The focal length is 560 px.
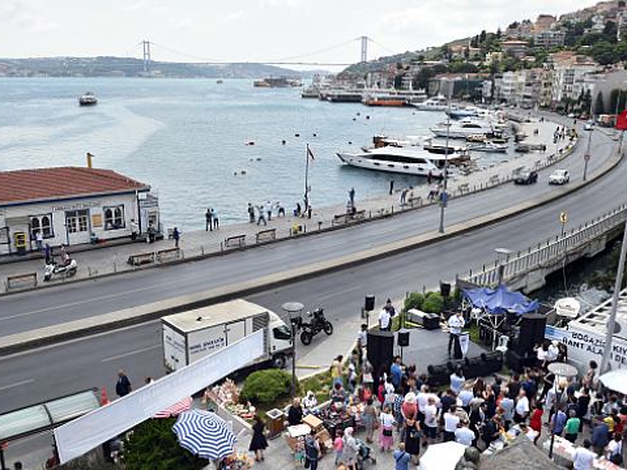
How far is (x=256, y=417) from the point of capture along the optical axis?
1288 cm

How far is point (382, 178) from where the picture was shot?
74.0 m

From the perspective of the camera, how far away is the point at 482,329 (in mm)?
20338

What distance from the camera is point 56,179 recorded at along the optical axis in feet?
109

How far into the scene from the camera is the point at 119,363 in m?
19.4

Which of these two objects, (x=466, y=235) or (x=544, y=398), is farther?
(x=466, y=235)

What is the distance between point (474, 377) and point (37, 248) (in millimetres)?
24634

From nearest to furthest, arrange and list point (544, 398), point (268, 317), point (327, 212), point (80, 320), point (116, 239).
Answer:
point (544, 398)
point (268, 317)
point (80, 320)
point (116, 239)
point (327, 212)

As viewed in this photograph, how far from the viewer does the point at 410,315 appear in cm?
2180

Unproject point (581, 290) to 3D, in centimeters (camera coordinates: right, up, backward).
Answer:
(1579, -327, -3328)

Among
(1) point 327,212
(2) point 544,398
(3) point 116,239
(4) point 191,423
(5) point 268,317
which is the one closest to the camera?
(4) point 191,423

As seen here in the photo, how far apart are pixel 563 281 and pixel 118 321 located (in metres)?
25.9

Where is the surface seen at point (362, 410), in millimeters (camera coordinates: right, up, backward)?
(1244, -4466, -14312)

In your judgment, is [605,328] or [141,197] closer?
[605,328]

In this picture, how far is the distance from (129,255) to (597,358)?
2395 centimetres

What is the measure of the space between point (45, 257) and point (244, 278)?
11.2 m

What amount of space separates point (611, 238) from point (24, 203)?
3722 centimetres

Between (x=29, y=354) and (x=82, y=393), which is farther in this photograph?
(x=29, y=354)

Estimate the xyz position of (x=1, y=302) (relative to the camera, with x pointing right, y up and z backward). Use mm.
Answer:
(-13796, -2980, -24747)

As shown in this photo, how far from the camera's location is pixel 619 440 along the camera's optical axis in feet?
41.8

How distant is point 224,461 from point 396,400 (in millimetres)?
4518

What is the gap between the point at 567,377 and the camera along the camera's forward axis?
51.3 feet

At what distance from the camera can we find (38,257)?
101 feet
